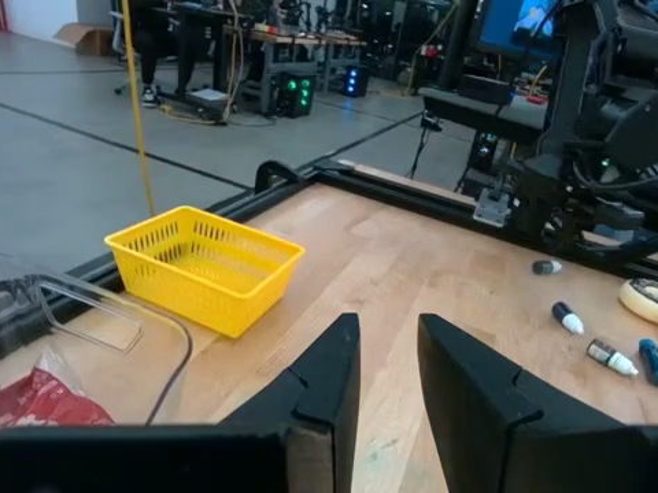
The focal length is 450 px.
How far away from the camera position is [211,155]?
333.1 centimetres

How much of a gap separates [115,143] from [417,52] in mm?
3732

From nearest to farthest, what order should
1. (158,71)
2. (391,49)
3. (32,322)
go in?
(32,322)
(158,71)
(391,49)

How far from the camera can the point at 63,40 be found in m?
5.42

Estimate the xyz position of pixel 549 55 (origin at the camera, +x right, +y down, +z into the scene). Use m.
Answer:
(0.514, -0.446, 1.014)

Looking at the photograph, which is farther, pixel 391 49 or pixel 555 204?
pixel 391 49

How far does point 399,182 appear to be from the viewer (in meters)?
0.85

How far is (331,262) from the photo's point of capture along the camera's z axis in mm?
549

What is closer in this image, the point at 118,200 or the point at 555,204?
the point at 555,204

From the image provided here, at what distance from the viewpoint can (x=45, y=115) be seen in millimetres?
3501

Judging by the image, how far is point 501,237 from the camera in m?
0.70

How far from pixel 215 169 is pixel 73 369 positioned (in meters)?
2.88

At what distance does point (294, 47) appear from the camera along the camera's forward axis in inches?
177.92

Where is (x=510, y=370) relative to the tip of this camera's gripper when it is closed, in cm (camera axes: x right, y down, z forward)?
(1.6, 0.1, -3.5)

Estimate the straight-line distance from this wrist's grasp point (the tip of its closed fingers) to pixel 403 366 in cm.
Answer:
30.7

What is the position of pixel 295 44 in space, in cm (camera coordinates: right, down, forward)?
(-32.9, -201.8, 446.0)

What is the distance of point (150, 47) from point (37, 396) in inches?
165.32

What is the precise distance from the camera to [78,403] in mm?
260

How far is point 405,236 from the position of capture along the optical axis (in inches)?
25.68

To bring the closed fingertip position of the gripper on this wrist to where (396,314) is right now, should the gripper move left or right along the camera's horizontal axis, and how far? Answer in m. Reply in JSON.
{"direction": "right", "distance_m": 0.058}

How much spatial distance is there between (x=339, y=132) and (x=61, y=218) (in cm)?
283.7

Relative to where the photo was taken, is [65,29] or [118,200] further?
[65,29]

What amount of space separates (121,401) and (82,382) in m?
0.04

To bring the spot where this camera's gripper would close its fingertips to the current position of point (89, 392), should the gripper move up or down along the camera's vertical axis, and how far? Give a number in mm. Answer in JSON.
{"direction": "down", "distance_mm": 84}

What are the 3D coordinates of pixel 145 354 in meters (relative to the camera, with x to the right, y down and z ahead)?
(-0.148, 0.087, 0.364)

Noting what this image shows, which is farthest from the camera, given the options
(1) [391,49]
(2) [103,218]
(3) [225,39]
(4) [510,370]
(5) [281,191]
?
(1) [391,49]

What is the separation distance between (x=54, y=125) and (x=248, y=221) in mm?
3436
